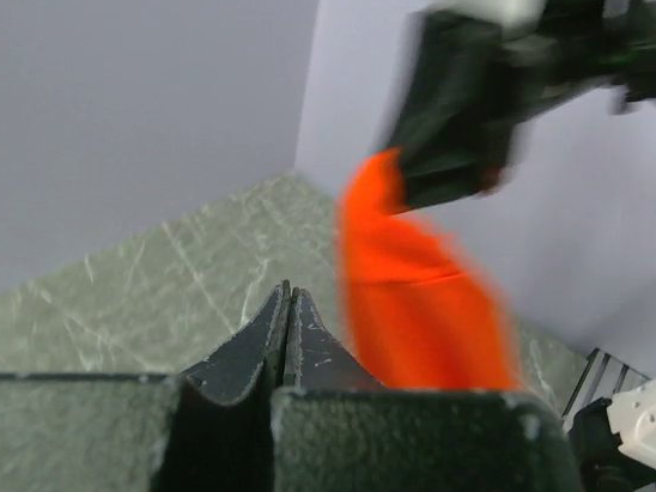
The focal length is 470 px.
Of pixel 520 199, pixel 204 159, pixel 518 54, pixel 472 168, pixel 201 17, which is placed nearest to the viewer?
pixel 518 54

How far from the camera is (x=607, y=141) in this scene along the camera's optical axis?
0.667 metres

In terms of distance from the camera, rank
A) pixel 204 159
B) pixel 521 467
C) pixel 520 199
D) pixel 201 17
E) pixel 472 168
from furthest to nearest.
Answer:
pixel 204 159 → pixel 520 199 → pixel 201 17 → pixel 472 168 → pixel 521 467

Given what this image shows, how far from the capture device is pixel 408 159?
26.5 centimetres

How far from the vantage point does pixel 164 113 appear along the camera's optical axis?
0.739m

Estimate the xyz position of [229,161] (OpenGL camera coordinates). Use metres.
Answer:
(-0.194, 0.167, -0.913)

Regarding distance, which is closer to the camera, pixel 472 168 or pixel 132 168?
pixel 472 168

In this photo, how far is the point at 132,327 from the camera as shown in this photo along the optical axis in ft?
2.181

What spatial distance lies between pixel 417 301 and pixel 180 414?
0.672ft

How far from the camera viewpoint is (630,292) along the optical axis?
0.733m

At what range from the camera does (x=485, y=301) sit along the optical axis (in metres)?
0.229

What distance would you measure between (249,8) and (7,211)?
483 mm

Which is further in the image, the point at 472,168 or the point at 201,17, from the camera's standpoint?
the point at 201,17

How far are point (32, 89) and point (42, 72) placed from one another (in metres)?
0.024

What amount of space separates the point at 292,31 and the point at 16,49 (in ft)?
1.573

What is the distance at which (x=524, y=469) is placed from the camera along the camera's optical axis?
0.100 feet

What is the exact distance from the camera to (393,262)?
0.243 metres

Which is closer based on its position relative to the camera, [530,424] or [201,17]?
[530,424]

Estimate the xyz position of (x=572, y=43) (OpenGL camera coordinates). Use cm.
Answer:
(14.5, 12.0, -27.9)

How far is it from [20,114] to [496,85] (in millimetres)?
582

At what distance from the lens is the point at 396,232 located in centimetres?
25.1

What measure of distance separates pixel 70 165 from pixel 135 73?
164 mm

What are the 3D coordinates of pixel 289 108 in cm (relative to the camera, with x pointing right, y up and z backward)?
(-8.1, 28.7, -97.0)
